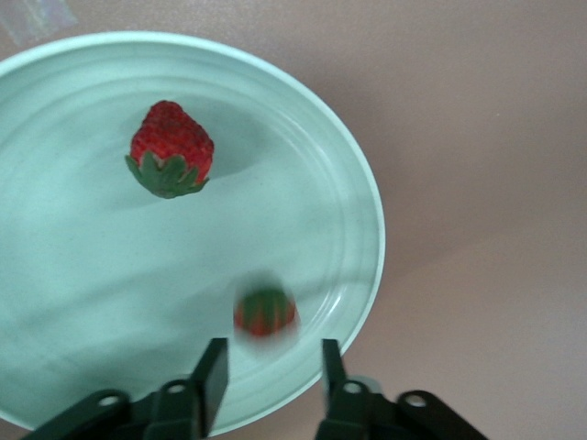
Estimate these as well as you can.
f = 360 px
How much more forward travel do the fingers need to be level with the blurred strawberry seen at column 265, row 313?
The blurred strawberry seen at column 265, row 313: 0.8 in.
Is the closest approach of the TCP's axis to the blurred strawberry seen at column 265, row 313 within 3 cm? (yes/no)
Yes.
